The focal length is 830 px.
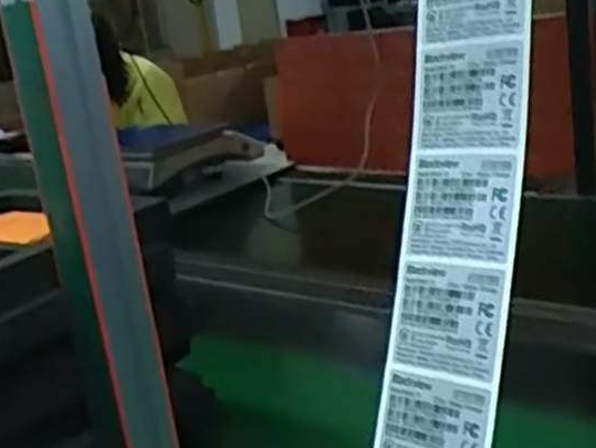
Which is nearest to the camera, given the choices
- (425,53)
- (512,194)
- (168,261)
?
(512,194)

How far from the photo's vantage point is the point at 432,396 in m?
0.271

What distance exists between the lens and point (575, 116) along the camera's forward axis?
1.276m

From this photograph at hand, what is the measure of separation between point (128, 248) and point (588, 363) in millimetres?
1174

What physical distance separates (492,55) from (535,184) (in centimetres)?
109.0

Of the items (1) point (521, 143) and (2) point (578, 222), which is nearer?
(1) point (521, 143)

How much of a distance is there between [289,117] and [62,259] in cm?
149.4

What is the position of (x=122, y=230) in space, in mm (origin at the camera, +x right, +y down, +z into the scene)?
(-124, 4, 591)

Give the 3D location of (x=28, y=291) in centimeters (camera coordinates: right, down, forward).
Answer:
(-18.8, 4.7, 58.9)

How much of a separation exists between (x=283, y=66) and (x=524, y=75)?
1.756m

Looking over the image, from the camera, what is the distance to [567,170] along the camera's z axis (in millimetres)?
1310

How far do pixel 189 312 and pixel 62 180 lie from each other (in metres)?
0.189

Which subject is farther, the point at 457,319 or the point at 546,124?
the point at 546,124

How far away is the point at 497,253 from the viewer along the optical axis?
0.263m

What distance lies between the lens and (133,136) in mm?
2393

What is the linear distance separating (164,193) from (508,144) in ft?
4.421

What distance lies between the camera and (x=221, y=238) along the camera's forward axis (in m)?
1.523

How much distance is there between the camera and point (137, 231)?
613mm

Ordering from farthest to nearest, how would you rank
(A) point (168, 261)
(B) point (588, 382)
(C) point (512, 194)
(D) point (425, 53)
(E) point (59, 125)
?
(B) point (588, 382) > (A) point (168, 261) > (E) point (59, 125) > (D) point (425, 53) > (C) point (512, 194)

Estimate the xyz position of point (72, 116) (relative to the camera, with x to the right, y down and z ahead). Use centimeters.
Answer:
(-15.0, -7.1, 55.3)

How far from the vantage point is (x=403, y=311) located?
0.286 metres

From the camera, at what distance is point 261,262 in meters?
1.573

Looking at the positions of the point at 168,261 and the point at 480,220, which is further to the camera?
the point at 168,261
